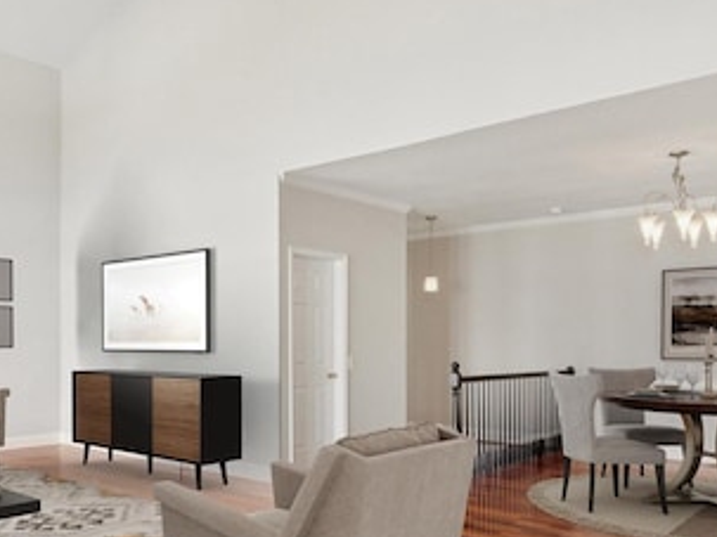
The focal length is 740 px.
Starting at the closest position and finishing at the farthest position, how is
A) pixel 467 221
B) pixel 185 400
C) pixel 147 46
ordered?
pixel 185 400, pixel 147 46, pixel 467 221

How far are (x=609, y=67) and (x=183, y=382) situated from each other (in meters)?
3.68

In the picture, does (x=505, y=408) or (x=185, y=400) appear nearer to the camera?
(x=185, y=400)

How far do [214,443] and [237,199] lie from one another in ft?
6.81

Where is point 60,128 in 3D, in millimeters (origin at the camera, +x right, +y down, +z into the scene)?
(-3411, -1585, 8265)

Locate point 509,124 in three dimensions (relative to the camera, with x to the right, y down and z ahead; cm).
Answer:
(91, -88, 495)

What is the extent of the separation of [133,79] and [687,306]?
5799 millimetres

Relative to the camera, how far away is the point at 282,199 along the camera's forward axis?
20.1 ft

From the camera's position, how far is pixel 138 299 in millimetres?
7080

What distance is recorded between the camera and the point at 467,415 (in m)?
6.97

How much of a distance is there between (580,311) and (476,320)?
48.7 inches

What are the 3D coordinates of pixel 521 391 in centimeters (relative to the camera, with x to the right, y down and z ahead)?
(164, 129, 780)

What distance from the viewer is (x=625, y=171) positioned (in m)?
6.38

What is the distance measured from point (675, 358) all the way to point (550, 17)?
13.5ft

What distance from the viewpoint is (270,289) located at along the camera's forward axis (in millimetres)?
6015

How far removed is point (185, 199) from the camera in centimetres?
678

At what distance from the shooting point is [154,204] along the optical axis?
23.2 feet

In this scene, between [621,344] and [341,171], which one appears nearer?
[341,171]

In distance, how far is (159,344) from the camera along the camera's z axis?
269 inches

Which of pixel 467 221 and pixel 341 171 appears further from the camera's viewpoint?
pixel 467 221

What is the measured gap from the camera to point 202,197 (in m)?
6.63

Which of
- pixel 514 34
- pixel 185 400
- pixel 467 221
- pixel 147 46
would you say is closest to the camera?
pixel 514 34

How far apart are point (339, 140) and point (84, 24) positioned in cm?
374
